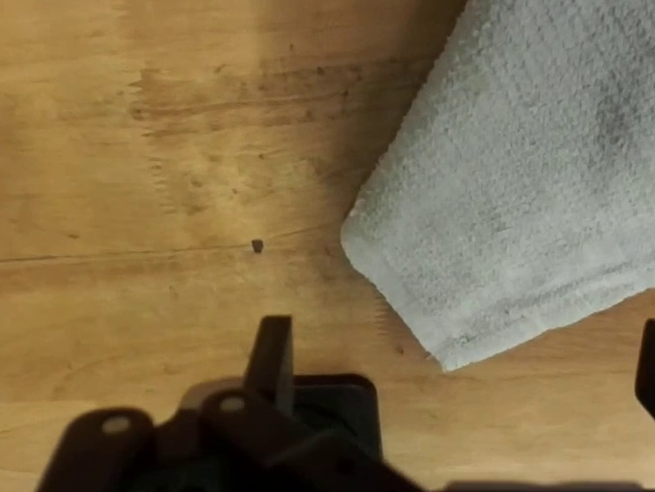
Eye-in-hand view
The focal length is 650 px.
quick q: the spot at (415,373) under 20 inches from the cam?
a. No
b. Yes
b.
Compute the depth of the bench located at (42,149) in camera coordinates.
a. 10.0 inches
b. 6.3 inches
a.
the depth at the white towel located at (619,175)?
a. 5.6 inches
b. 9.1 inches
b.
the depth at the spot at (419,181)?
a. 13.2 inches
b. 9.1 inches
b.
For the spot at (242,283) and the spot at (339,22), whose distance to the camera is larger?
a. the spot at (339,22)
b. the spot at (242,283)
b.
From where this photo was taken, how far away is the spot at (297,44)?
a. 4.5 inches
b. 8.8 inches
b.
